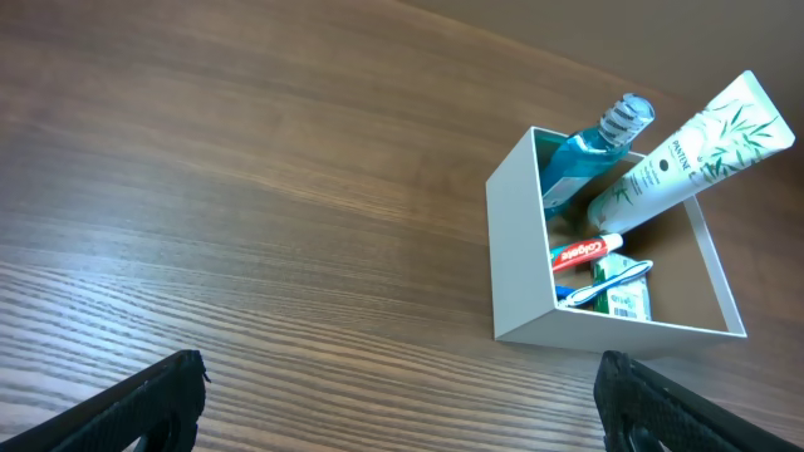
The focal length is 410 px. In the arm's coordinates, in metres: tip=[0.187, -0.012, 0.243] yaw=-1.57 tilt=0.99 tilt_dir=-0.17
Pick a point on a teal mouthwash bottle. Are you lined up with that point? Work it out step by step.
Teal mouthwash bottle: pixel (596, 146)
Spot straight below the gripper: (312, 428)
Offset right in the image: about 0.205 m
Offset up in the image: about 0.219 m
Image right, in the arm's axes = (cos(yaw), sin(yaw)) = (cos(-1.57), sin(-1.57)) = (0.001, -1.000)
Image up, in the arm's axes = (-sin(yaw), cos(yaw)) = (1.000, 0.001)
Move = offset right * image right + offset up * image up = 0.205 * (0.001, -1.000) + 0.219 * (1.000, 0.001) = (0.219, -0.205) m
Target = tip + move = (0.187, -0.012) + (0.219, -0.205) = (0.406, -0.217) m
Length of the move = sqrt(0.219^2 + (-0.205)^2) = 0.300 m
Lined up (within 0.02 m)? 0.300 >= 0.02, so no
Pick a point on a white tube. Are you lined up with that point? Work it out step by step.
White tube: pixel (738, 132)
Spot straight below the gripper: (312, 428)
Offset right in the image: about 0.298 m
Offset up in the image: about 0.212 m
Image right, in the arm's axes = (cos(yaw), sin(yaw)) = (cos(-1.57), sin(-1.57)) = (0.001, -1.000)
Image up, in the arm's axes = (-sin(yaw), cos(yaw)) = (1.000, 0.001)
Move = offset right * image right + offset up * image up = 0.298 * (0.001, -1.000) + 0.212 * (1.000, 0.001) = (0.212, -0.298) m
Target = tip + move = (0.187, -0.012) + (0.212, -0.298) = (0.399, -0.310) m
Length of the move = sqrt(0.212^2 + (-0.298)^2) = 0.366 m
Lined up (within 0.02 m)? 0.366 >= 0.02, so no
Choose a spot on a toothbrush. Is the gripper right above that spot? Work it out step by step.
Toothbrush: pixel (584, 294)
Spot straight below the gripper: (312, 428)
Offset right in the image: about 0.253 m
Offset up in the image: about 0.127 m
Image right, in the arm's axes = (cos(yaw), sin(yaw)) = (cos(-1.57), sin(-1.57)) = (0.001, -1.000)
Image up, in the arm's axes = (-sin(yaw), cos(yaw)) = (1.000, 0.001)
Move = offset right * image right + offset up * image up = 0.253 * (0.001, -1.000) + 0.127 * (1.000, 0.001) = (0.127, -0.253) m
Target = tip + move = (0.187, -0.012) + (0.127, -0.253) = (0.314, -0.265) m
Length of the move = sqrt(0.127^2 + (-0.253)^2) = 0.283 m
Lined up (within 0.02 m)? 0.283 >= 0.02, so no
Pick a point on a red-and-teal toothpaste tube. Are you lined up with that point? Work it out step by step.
Red-and-teal toothpaste tube: pixel (575, 252)
Spot straight below the gripper: (312, 428)
Offset right in the image: about 0.249 m
Offset up in the image: about 0.171 m
Image right, in the arm's axes = (cos(yaw), sin(yaw)) = (cos(-1.57), sin(-1.57)) = (0.001, -1.000)
Image up, in the arm's axes = (-sin(yaw), cos(yaw)) = (1.000, 0.001)
Move = offset right * image right + offset up * image up = 0.249 * (0.001, -1.000) + 0.171 * (1.000, 0.001) = (0.171, -0.249) m
Target = tip + move = (0.187, -0.012) + (0.171, -0.249) = (0.358, -0.261) m
Length of the move = sqrt(0.171^2 + (-0.249)^2) = 0.302 m
Lined up (within 0.02 m)? 0.302 >= 0.02, so no
